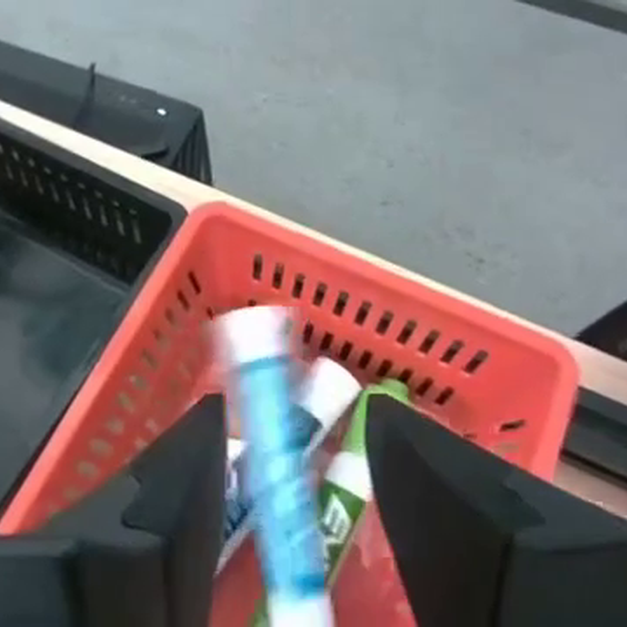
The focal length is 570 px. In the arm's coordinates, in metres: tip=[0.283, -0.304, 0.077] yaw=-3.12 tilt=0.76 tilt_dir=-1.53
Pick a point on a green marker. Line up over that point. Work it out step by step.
Green marker: pixel (347, 485)
Spot straight below the gripper: (279, 471)
Error right in the image: about 0.018 m
Error up in the image: about -0.007 m
Image right, in the arm's axes = (cos(yaw), sin(yaw)) = (cos(-3.12), sin(-3.12)) = (-1.000, -0.022)
Image up, in the arm's axes = (-sin(yaw), cos(yaw)) = (0.022, -1.000)
Move = error right * image right + error up * image up = 0.018 * (-1.000, -0.022) + (-0.007) * (0.022, -1.000) = (-0.018, 0.007) m
Target = tip + move = (0.283, -0.304) + (-0.018, 0.007) = (0.265, -0.297) m
Distance to move = sqrt((-0.018)^2 + 0.007^2) = 0.019 m
Lined up before the move (within 0.02 m)? 0.019 < 0.02, so yes
